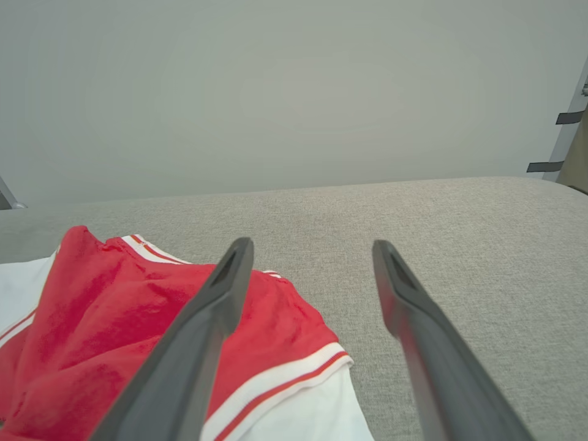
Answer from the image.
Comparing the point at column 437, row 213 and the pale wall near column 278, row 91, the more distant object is the pale wall near column 278, row 91.
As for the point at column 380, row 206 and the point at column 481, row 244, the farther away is the point at column 380, row 206.
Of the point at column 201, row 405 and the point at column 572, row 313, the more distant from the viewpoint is the point at column 572, row 313.
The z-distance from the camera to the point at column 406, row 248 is 0.27 m.
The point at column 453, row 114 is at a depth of 0.51 m.
